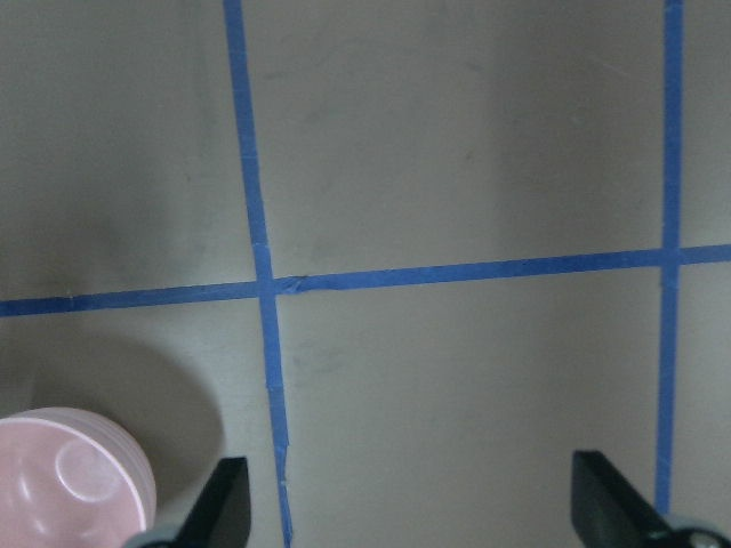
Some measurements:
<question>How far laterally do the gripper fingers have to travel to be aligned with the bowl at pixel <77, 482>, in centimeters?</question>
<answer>22.3 centimeters left</answer>
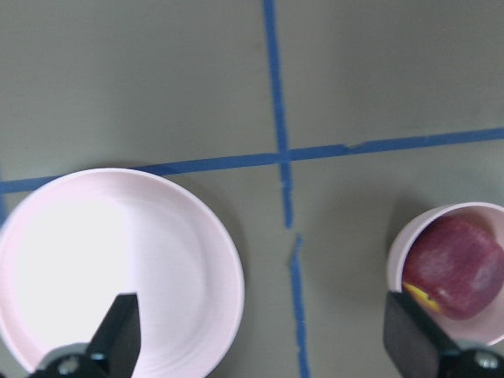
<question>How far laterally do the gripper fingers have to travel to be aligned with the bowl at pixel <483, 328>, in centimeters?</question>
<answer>19.8 centimeters right</answer>
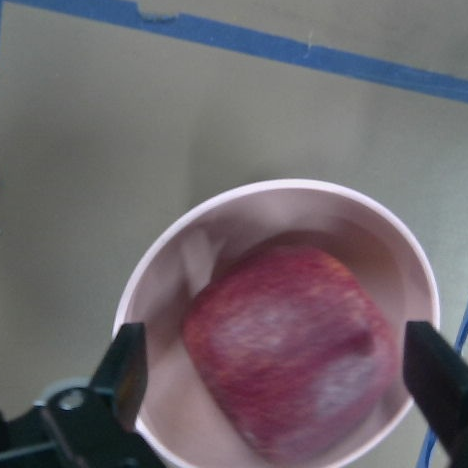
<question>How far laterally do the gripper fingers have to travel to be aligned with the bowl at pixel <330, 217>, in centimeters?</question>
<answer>2.4 centimeters right</answer>
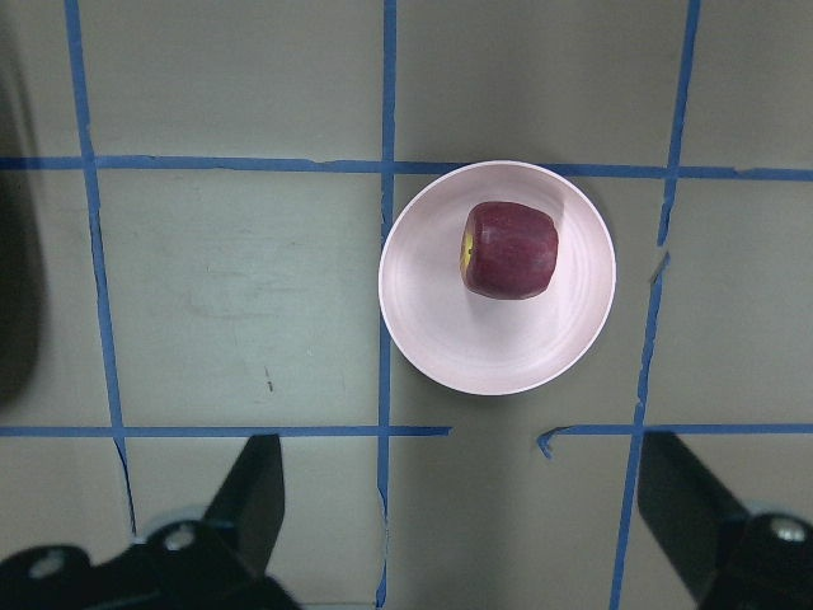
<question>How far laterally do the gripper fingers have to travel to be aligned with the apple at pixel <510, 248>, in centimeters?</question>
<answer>5.0 centimeters right</answer>
